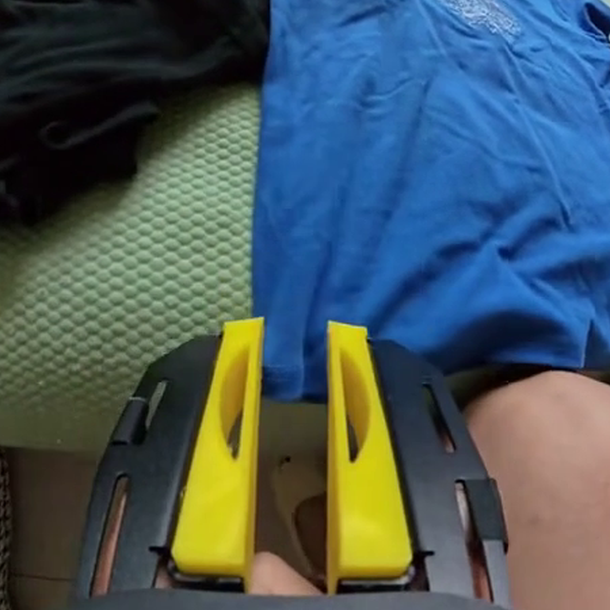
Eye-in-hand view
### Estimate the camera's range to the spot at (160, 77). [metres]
0.201 m.

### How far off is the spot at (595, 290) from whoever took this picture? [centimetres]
25.8 cm.

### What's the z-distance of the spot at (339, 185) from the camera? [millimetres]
233 mm.

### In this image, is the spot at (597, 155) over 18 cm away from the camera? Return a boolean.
True

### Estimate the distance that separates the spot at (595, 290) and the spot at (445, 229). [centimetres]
15.0 cm.

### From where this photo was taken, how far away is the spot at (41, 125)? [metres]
0.164 m.

